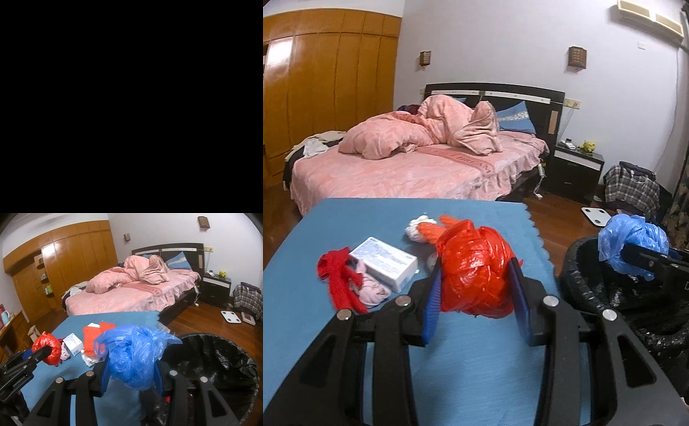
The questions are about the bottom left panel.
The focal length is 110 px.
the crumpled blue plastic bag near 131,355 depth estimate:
10 centimetres.
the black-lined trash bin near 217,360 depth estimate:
26 centimetres.
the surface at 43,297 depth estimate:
249 centimetres.
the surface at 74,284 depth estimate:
270 centimetres.
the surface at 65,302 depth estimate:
139 centimetres.
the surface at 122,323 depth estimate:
45 centimetres.
